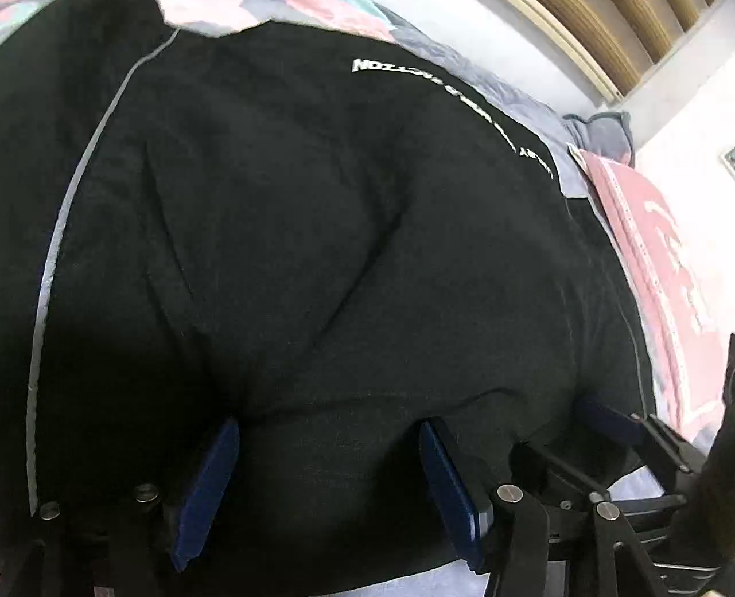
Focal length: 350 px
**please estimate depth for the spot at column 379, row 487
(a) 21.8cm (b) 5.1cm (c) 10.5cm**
c

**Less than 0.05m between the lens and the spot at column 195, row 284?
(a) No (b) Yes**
a

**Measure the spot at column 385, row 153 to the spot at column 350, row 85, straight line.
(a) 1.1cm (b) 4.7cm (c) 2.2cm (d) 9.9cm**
b

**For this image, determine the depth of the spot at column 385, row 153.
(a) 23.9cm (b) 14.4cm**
b

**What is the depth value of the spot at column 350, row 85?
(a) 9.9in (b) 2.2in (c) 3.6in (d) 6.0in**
d

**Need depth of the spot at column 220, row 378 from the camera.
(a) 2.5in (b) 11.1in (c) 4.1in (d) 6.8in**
c

